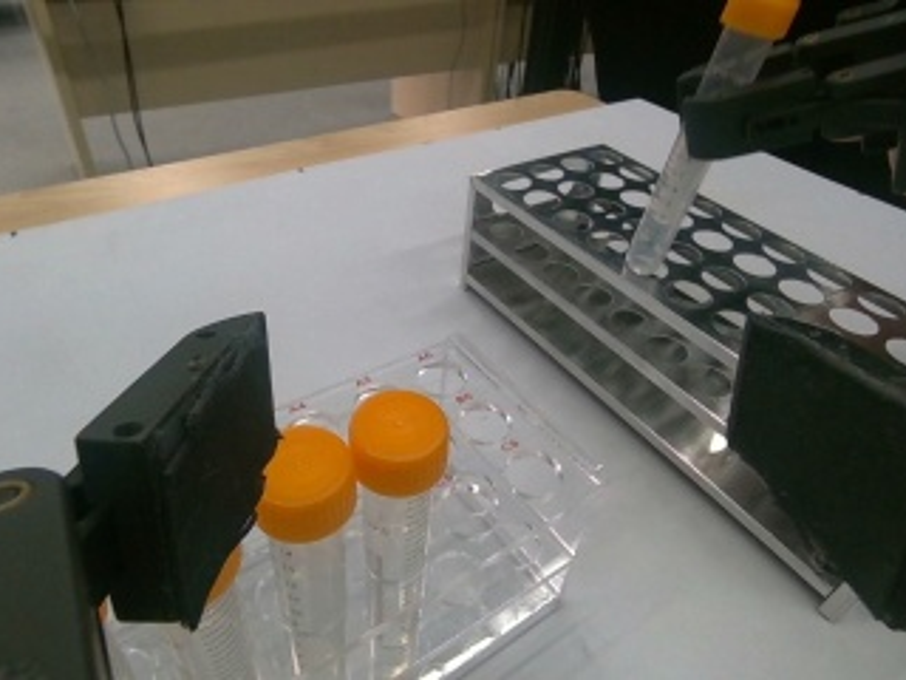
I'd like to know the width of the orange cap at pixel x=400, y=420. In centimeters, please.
It's about 1.9 cm across.
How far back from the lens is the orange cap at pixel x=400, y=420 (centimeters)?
About 12.8 cm.
